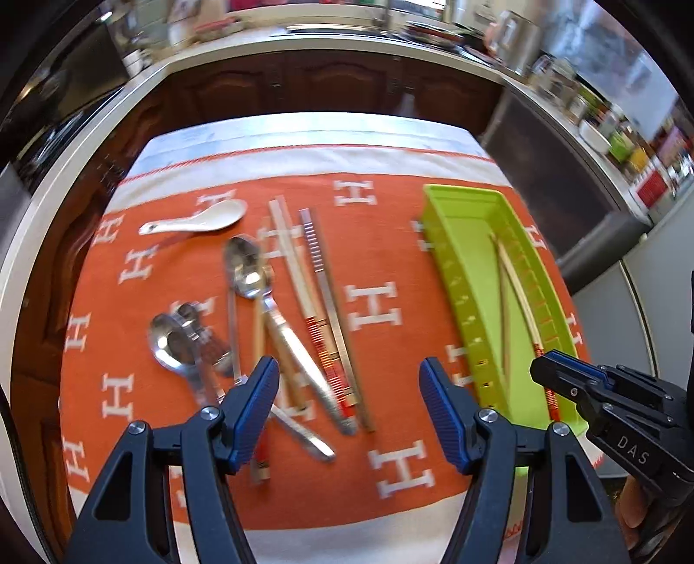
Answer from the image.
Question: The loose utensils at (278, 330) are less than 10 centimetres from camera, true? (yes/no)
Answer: no

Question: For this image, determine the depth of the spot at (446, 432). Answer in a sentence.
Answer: The camera's distance to the spot at (446, 432) comes out to 7.8 centimetres.

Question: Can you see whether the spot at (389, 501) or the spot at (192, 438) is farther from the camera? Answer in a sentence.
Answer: Of the spot at (389, 501) and the spot at (192, 438), the camera is farther from the spot at (389, 501).

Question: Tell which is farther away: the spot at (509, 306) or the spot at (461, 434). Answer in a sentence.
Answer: Between the spot at (509, 306) and the spot at (461, 434), the more distant from the lens is the spot at (509, 306).

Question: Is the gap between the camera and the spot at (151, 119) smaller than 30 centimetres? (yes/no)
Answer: no

